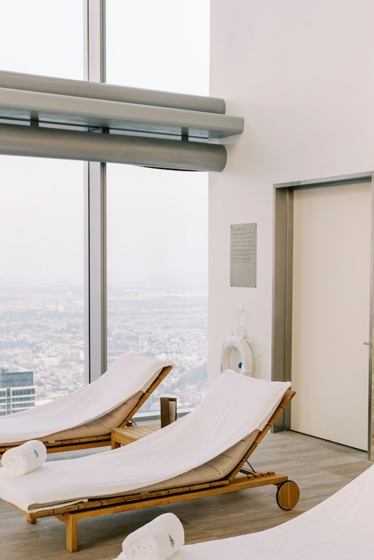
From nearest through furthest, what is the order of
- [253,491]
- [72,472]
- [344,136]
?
[72,472] → [253,491] → [344,136]

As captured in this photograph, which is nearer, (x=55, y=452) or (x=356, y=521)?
(x=356, y=521)

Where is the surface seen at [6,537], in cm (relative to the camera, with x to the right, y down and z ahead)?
(-97, 139, 422)

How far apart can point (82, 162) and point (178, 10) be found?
6.40ft

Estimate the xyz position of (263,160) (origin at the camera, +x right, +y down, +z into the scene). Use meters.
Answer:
(0.69, -1.08, 7.17)

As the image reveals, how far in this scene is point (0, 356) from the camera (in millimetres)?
7015

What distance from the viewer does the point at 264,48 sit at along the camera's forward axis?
715cm

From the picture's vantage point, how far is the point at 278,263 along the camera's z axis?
23.0 feet

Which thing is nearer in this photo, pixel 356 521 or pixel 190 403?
pixel 356 521

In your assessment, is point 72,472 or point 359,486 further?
point 72,472

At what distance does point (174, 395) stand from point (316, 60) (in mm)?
3459

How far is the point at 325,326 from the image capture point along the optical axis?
661 centimetres

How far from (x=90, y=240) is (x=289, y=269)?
6.29ft

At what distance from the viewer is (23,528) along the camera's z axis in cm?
438

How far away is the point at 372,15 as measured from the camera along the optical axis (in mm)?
5944

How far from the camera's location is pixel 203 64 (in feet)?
26.7

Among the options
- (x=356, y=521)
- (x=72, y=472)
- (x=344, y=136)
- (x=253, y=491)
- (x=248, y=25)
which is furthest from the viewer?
(x=248, y=25)

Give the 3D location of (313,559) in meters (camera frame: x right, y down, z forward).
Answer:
(0.50, 1.10, 3.06)

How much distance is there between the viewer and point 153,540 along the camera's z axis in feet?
9.46

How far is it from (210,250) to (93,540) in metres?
4.22

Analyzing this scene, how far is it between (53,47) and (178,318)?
2.86 metres

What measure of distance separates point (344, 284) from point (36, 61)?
3464 millimetres

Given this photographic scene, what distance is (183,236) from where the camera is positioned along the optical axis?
26.3ft
